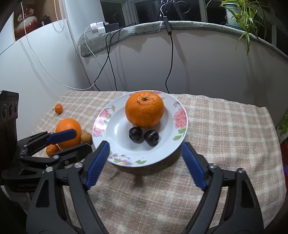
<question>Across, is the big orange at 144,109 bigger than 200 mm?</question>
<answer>Nope</answer>
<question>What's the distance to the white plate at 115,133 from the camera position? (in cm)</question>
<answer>21.6 cm</answer>
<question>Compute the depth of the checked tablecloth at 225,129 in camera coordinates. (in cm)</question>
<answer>18.0 cm</answer>
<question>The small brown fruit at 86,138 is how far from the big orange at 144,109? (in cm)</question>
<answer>13.6 cm</answer>
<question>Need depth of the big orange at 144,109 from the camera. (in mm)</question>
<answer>180 mm</answer>
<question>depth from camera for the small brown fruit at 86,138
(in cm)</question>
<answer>20.4 cm</answer>
